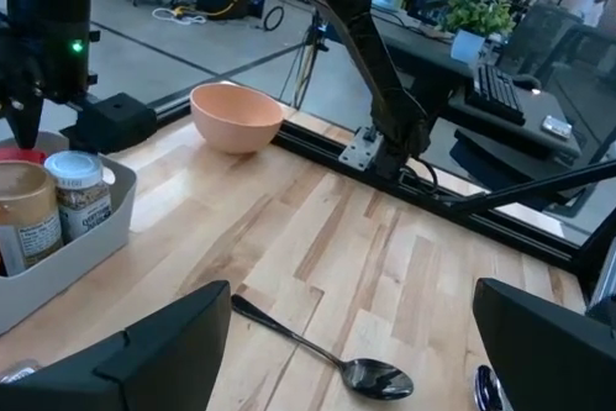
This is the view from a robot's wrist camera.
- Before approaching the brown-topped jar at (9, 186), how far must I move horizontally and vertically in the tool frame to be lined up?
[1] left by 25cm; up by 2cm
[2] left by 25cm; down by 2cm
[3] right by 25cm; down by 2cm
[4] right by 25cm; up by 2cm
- 2
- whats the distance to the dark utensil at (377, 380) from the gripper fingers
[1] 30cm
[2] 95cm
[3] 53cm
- 1
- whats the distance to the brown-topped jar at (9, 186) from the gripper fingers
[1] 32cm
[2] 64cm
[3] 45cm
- 1
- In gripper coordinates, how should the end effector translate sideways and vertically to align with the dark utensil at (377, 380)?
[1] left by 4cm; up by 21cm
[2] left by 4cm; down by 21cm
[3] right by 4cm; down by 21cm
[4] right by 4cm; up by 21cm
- 3
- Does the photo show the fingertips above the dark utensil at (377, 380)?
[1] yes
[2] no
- 1
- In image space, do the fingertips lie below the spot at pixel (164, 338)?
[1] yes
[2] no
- 2
